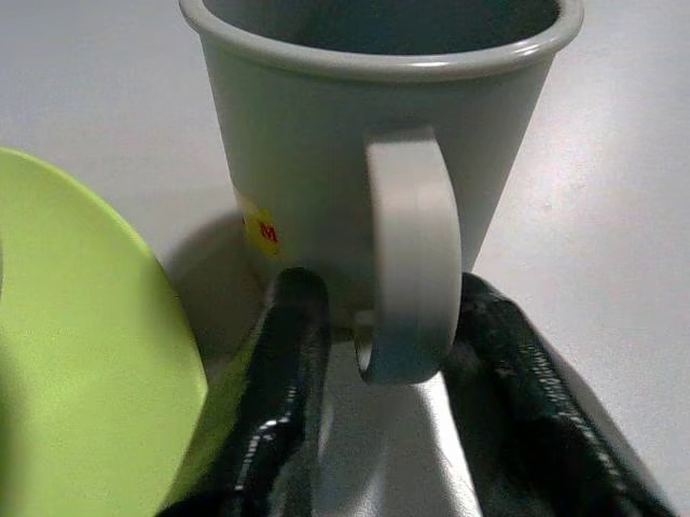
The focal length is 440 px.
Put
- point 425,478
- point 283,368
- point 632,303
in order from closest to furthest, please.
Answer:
point 283,368
point 425,478
point 632,303

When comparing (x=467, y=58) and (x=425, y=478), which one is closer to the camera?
(x=467, y=58)

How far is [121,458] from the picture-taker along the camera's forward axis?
0.096m

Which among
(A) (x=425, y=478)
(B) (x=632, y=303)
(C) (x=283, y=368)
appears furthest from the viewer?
(B) (x=632, y=303)

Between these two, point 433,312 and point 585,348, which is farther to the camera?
point 585,348

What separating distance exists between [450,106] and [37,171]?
14.4 centimetres

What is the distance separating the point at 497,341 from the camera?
0.067m

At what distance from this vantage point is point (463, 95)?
0.247 feet

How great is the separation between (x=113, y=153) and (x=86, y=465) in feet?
0.424

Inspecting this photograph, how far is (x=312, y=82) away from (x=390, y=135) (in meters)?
0.016

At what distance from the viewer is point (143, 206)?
16.1 cm

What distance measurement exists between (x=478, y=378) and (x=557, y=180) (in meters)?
0.134

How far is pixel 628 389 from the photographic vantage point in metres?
0.120

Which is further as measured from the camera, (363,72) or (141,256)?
(141,256)

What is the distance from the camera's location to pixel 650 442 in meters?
0.111

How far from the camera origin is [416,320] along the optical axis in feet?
0.227

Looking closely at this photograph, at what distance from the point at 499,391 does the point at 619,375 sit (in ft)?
0.267

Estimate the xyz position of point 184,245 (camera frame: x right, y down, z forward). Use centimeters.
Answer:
(-5.4, -0.2, 14.8)

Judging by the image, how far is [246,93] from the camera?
0.280ft

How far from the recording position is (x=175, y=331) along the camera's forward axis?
0.114m

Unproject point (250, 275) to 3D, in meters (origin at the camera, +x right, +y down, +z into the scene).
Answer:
(-0.030, 0.008, 0.141)

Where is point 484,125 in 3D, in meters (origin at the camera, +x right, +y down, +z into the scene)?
(0.025, -0.023, 0.078)

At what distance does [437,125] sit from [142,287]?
92mm
